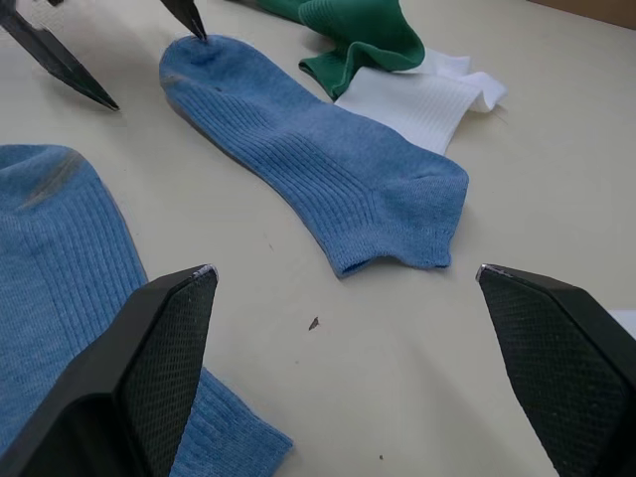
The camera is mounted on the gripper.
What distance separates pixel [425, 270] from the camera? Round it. 20 cm
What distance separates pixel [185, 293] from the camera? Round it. 8 cm
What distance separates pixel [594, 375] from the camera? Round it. 6 cm
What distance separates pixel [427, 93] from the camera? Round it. 27 cm
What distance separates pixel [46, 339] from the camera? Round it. 14 cm
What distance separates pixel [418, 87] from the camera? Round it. 27 cm
